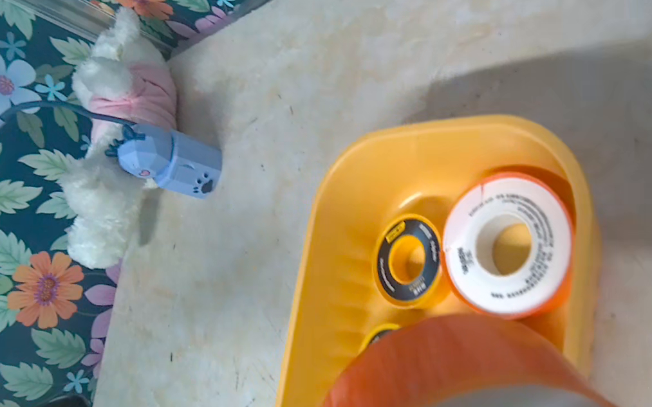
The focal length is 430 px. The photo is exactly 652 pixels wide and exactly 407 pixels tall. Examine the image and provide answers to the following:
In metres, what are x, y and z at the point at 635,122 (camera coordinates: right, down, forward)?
(0.156, -0.038, 0.212)

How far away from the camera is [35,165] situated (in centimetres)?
64.5

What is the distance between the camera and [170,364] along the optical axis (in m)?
0.483

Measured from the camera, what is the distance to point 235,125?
0.500 metres

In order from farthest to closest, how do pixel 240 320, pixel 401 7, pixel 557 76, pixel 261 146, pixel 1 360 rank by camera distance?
1. pixel 1 360
2. pixel 261 146
3. pixel 240 320
4. pixel 401 7
5. pixel 557 76

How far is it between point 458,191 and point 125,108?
1.398 ft

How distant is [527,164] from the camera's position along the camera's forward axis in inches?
8.78

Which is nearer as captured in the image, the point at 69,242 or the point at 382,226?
the point at 382,226

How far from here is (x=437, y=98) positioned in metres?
0.304

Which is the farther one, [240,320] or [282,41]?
[282,41]

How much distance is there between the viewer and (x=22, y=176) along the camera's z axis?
63.6cm

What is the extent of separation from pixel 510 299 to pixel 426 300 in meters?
0.055

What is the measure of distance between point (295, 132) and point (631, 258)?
0.954ft

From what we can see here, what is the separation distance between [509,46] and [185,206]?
0.405 m

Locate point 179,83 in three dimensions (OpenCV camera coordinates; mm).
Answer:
(-207, -159, 642)

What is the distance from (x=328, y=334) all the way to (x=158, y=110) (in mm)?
399

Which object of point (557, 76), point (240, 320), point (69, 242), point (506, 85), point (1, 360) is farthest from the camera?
point (1, 360)

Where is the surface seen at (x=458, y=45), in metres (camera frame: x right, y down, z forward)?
(0.093, -0.102, 0.303)

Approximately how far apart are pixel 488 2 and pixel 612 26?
0.085 meters

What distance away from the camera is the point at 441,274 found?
248 mm

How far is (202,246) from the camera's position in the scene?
488 mm

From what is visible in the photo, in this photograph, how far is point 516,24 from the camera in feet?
0.901

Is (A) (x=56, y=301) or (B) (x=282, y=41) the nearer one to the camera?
(B) (x=282, y=41)
